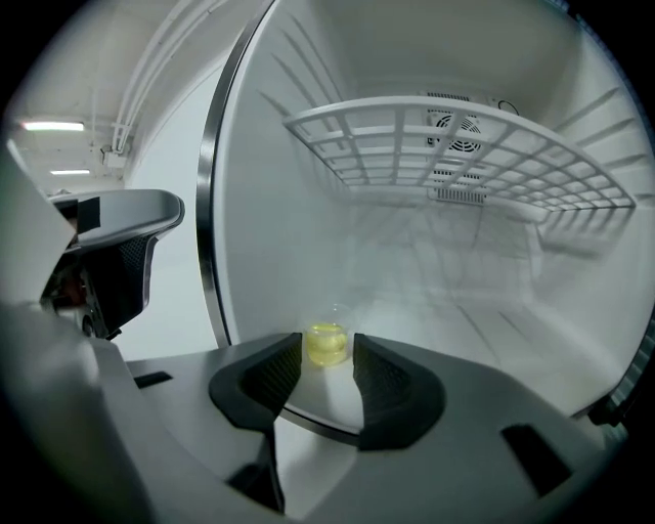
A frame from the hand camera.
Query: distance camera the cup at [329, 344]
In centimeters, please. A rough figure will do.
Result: 11 cm
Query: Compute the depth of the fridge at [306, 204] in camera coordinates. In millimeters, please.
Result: 117 mm
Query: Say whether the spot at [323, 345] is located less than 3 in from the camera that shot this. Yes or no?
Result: No
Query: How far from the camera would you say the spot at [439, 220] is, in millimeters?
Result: 197 mm
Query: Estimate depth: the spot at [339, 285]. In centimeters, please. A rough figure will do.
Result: 21 cm
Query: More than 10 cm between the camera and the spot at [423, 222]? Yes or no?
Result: Yes
